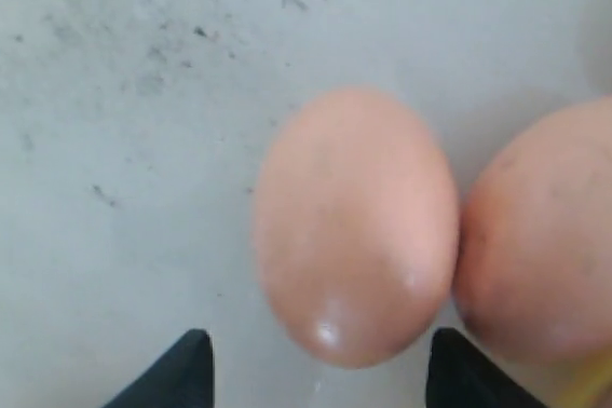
up/down move to align with the brown egg seen at column 356, row 207 (tool frame) (centimeters; count down as positive) = -4.2
the brown egg seen at column 356, row 207 side-to-side offset (centimeters; positive means right) = 0.6
